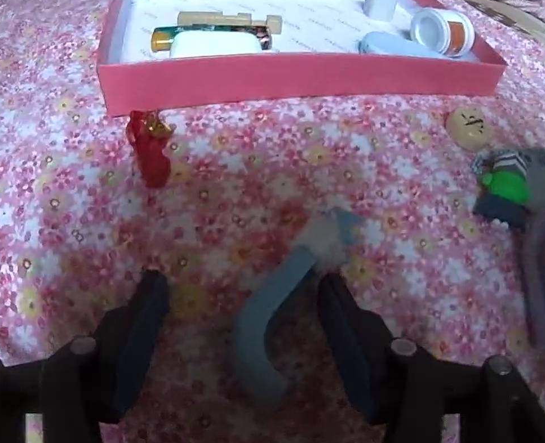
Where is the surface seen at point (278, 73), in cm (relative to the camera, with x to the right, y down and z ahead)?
(0.4, -7.7, 16.8)

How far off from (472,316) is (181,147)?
0.509 feet

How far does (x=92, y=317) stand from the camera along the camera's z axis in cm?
11.2

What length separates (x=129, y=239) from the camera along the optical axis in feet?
0.430

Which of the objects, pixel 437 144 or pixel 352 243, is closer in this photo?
pixel 352 243

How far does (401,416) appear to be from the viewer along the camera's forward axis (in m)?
0.059

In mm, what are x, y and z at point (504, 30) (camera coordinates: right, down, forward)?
(269, -203, 278)

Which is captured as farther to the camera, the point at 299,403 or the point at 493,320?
the point at 493,320

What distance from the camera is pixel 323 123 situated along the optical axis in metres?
0.178

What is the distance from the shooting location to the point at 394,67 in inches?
7.12

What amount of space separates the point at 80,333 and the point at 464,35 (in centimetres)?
31.2

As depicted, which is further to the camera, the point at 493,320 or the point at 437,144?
the point at 437,144

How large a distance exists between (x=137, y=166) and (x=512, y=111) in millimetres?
274

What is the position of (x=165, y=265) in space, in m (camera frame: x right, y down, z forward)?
(-0.041, 0.017, 0.127)

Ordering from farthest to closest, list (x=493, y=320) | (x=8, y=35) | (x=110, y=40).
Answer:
1. (x=8, y=35)
2. (x=110, y=40)
3. (x=493, y=320)

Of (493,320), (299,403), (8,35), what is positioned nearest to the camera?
(299,403)

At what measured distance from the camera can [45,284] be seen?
0.114m

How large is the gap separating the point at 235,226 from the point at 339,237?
4.4 centimetres

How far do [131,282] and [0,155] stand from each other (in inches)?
4.59

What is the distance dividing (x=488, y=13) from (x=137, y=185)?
715 millimetres

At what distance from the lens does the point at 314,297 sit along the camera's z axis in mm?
126

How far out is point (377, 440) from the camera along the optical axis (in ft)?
0.324

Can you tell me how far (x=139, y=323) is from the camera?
3.38 inches
